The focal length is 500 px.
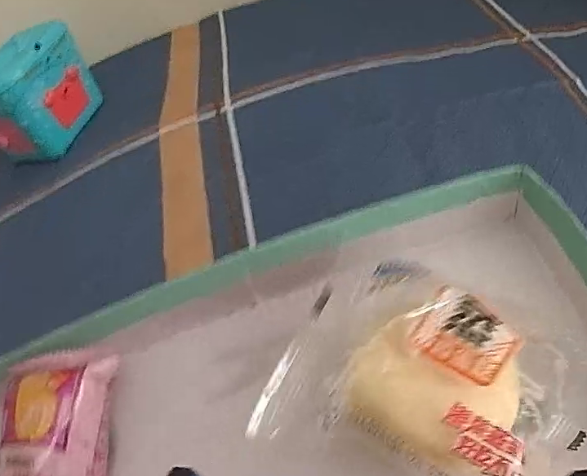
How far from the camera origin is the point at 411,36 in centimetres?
31.3

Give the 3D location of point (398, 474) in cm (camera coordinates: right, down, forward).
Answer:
(3.5, 8.0, 15.4)

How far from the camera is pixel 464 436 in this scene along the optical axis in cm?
11.9

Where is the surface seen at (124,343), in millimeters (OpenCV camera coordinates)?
(-75, 43, 209)

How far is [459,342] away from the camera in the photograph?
0.128 metres

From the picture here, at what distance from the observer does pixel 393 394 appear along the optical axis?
12.7 cm

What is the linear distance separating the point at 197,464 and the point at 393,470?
7.5cm

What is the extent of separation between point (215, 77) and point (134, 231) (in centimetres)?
13.3

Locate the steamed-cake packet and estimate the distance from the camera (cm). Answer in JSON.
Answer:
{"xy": [434, 380], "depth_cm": 12.5}

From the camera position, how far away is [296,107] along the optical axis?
28.7cm

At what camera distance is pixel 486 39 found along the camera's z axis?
0.295 meters

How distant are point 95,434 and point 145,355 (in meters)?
0.044

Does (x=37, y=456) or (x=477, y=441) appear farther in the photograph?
(x=37, y=456)

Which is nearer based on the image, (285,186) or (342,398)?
(342,398)

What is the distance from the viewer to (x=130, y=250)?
0.835 feet

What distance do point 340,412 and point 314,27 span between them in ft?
0.970

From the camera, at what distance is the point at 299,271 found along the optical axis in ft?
0.671
